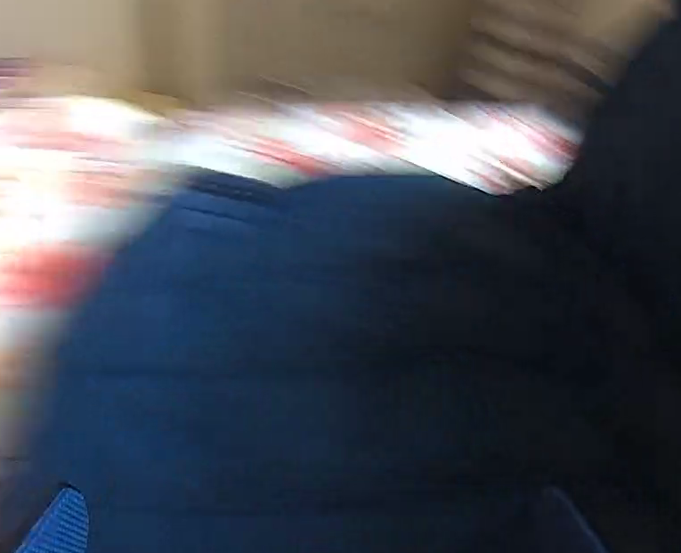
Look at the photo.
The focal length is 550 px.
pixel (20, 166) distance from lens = 407 mm
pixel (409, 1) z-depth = 1210 mm
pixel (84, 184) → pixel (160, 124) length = 161 mm
